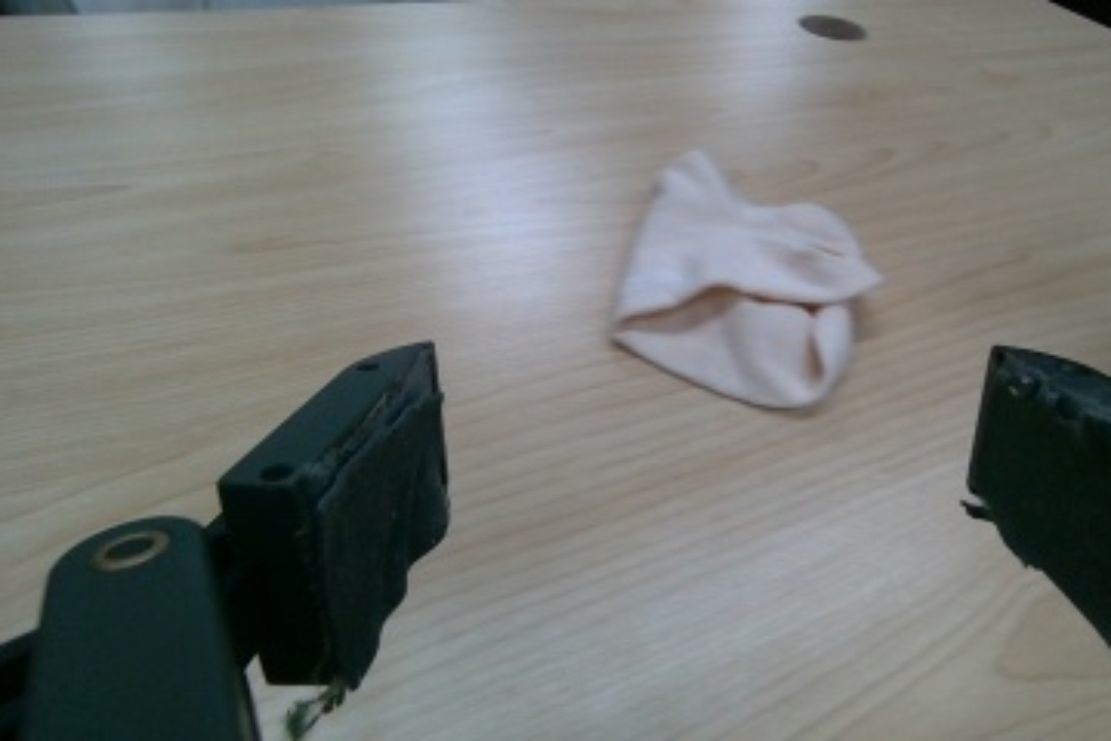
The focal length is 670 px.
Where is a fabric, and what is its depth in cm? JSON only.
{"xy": [748, 273], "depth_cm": 23.0}
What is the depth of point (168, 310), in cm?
21.5
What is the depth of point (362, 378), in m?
0.084
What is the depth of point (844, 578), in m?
0.173
